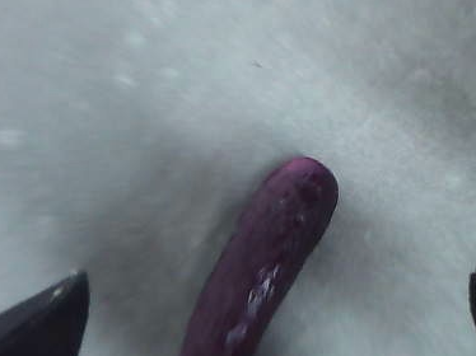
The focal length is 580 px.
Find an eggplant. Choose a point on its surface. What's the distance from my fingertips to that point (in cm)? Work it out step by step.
Where the fingertips would meet: at (282, 287), depth ≈ 13.3 cm
Eggplant: at (281, 224), depth ≈ 29.0 cm
Forward = object depth − fingertip depth = 29.0 − 13.3 = 15.7 cm
Right of the fingertips ≈ 0.0 cm
Down from the fingertips ≈ 0.0 cm
Straight-line distance = √(forward² + right² + down²) = √(15.7² + 0.0² + 0.0²) = 15.7 cm
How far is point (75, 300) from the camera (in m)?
0.120
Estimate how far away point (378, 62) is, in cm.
35.5
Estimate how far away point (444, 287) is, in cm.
29.7
